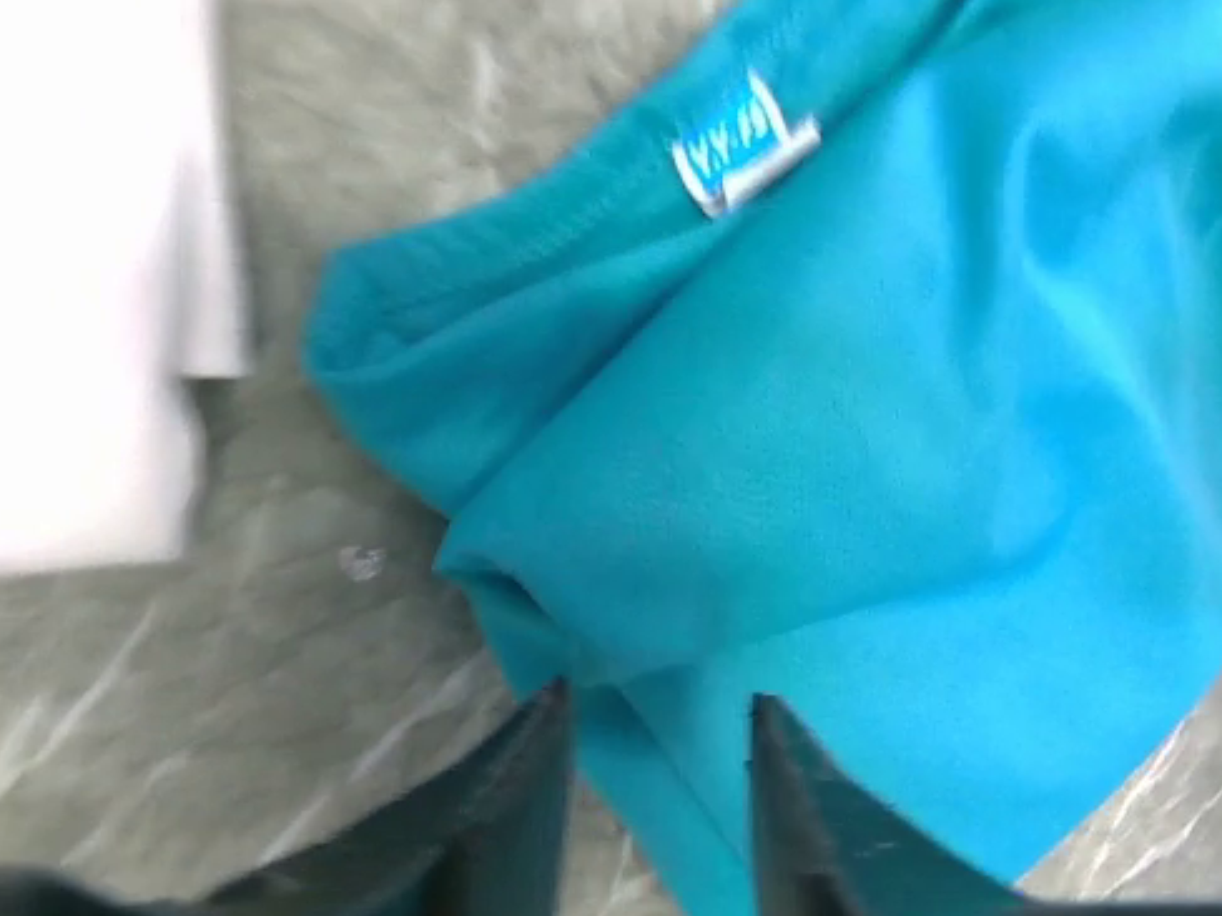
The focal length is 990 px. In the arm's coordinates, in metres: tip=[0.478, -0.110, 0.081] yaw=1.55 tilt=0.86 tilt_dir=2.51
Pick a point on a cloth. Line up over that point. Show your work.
Cloth: pixel (69, 269)
Spot straight below the gripper: (604, 683)
Error right in the image ≈ -0.069 m
Error up in the image ≈ 0.064 m
Image right, in the arm's axes = (cos(yaw), sin(yaw)) = (cos(1.55), sin(1.55)) = (0.021, 1.000)
Image up, in the arm's axes = (-sin(yaw), cos(yaw)) = (-1.000, 0.021)
Move = error right × image right + error up × image up = -0.069 × (0.021, 1.000) + 0.064 × (-1.000, 0.021) = (-0.065, -0.068) m
Target = tip + move = (0.478, -0.110) + (-0.065, -0.068) = (0.413, -0.178) m
Length of the move = √((-0.065)² + (-0.068)²) = 0.094 m
Lined up before the move (within 0.02 m)? 0.094 ≥ 0.02, so no
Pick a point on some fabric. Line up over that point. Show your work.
Fabric: pixel (944, 450)
Spot straight below the gripper: (604, 683)
Error right in the image ≈ 0.067 m
Error up in the image ≈ 0.036 m
Image right, in the arm's axes = (cos(yaw), sin(yaw)) = (cos(1.55), sin(1.55)) = (0.021, 1.000)
Image up, in the arm's axes = (-sin(yaw), cos(yaw)) = (-1.000, 0.021)
Move = error right × image right + error up × image up = 0.067 × (0.021, 1.000) + 0.036 × (-1.000, 0.021) = (-0.035, 0.068) m
Target = tip + move = (0.478, -0.110) + (-0.035, 0.068) = (0.443, -0.042) m
Length of the move = √((-0.035)² + 0.068²) = 0.076 m
Lined up before the move (within 0.02 m)? 0.076 ≥ 0.02, so no
